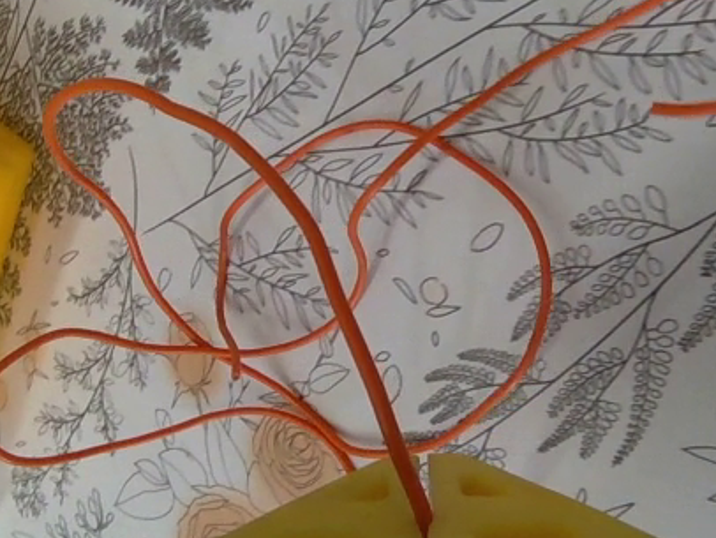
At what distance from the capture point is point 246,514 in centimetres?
18.1

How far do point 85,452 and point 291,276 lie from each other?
9.9 centimetres

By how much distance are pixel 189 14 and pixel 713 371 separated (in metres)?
0.139

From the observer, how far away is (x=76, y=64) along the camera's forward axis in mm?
191

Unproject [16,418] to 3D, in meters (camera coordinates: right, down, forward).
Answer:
(-0.109, 0.048, 0.232)

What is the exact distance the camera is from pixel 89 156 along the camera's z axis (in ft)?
0.635

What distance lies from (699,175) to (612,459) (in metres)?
0.054

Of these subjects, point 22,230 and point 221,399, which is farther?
point 22,230

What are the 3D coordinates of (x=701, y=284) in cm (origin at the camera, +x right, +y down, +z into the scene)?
(5.8, 0.3, 11.2)

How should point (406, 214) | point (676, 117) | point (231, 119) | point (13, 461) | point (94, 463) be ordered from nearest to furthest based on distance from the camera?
point (676, 117) < point (406, 214) < point (231, 119) < point (94, 463) < point (13, 461)

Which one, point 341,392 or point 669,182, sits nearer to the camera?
point 669,182

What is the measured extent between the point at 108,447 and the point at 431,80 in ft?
0.469

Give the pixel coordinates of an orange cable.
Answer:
(358, 346)

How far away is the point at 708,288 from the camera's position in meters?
0.112

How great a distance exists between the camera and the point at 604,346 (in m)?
0.123

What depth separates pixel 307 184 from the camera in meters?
0.154

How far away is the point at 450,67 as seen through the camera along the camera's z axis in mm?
131

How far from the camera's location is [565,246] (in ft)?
0.408
